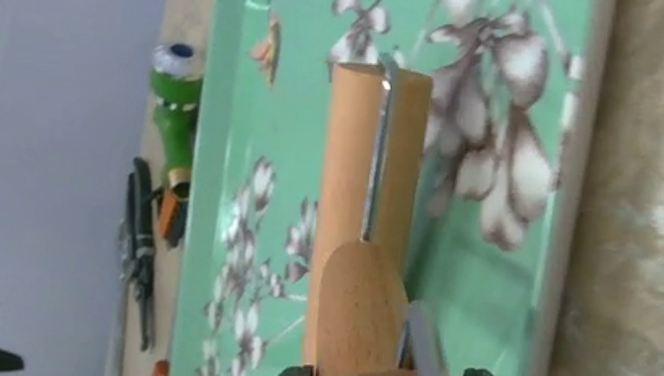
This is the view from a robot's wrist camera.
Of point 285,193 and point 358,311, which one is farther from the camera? point 285,193
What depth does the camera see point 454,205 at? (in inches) 9.1
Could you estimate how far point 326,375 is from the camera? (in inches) 5.3
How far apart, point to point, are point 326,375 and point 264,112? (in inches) 10.7
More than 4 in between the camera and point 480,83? Yes.
